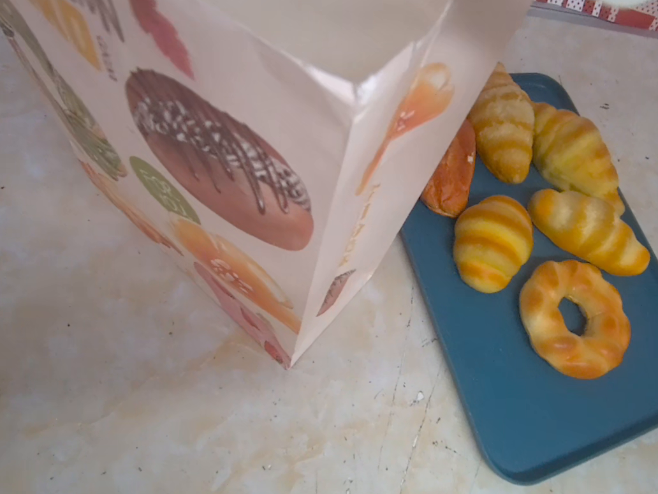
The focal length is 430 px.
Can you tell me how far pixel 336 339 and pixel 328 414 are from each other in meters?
0.056

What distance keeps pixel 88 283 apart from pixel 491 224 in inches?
12.53

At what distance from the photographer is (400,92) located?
129mm

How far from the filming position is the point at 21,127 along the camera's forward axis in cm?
38.4

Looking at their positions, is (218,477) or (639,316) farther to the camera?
(639,316)

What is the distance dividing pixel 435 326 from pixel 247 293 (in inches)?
6.71

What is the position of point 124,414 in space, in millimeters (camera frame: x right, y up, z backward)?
(-137, -108, -301)

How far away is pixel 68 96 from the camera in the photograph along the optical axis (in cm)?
23.5

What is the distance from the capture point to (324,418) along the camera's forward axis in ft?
1.041

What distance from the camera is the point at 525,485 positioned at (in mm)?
301

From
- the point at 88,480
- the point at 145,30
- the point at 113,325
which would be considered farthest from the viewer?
the point at 113,325

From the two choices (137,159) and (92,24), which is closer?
(92,24)

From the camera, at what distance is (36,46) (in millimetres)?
214

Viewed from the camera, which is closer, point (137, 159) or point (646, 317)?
point (137, 159)

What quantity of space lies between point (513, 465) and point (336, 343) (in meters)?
0.169

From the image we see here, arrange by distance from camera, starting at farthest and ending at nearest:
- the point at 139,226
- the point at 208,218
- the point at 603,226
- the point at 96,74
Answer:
the point at 603,226 > the point at 139,226 > the point at 208,218 > the point at 96,74

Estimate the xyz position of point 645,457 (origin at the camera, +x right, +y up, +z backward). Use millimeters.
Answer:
(281, -175, -341)

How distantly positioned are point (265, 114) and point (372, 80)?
0.116 feet

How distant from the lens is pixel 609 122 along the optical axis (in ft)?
1.710

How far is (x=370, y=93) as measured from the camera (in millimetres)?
106

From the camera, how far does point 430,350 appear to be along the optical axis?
35.4 centimetres

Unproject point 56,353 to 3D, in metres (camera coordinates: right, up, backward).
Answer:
(-0.185, -0.071, -0.312)
